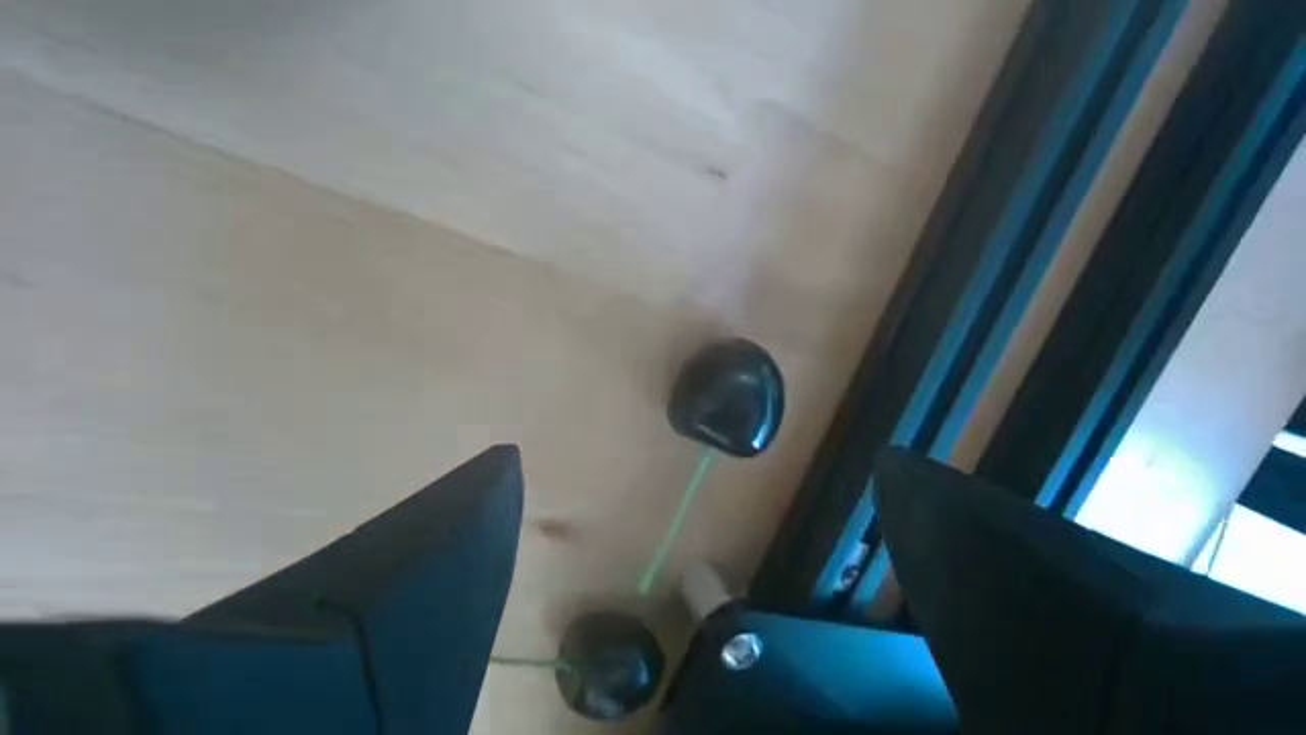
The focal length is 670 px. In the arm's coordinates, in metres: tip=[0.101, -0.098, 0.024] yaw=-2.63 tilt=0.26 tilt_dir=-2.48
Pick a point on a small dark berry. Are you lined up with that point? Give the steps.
Small dark berry: pixel (729, 395)
Going straight down, the gripper lands at: (651, 392)
Error right in the image ≈ 0.012 m
Error up in the image ≈ 0.003 m
Image right, in the arm's axes = (cos(yaw), sin(yaw)) = (cos(-2.63), sin(-2.63)) = (-0.872, -0.490)
Image up, in the arm's axes = (-sin(yaw), cos(yaw)) = (0.490, -0.872)
Move = error right · image right + error up · image up = 0.012 · (-0.872, -0.490) + 0.003 · (0.490, -0.872) = (-0.009, -0.008) m
Target = tip + move = (0.101, -0.098) + (-0.009, -0.008) = (0.092, -0.106) m
Length of the move = √((-0.009)² + (-0.008)²) = 0.012 m
Lined up (within 0.02 m)? 0.012 < 0.02, so yes
